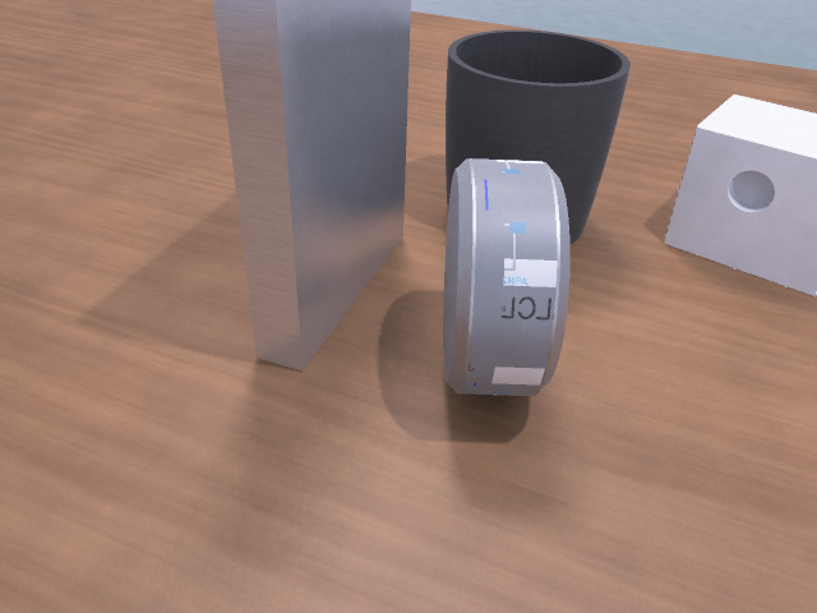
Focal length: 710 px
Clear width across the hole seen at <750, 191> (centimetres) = 2.0
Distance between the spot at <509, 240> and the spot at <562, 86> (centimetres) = 11.4
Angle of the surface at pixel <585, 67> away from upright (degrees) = 1
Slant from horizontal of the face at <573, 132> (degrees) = 88
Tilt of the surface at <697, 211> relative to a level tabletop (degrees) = 90
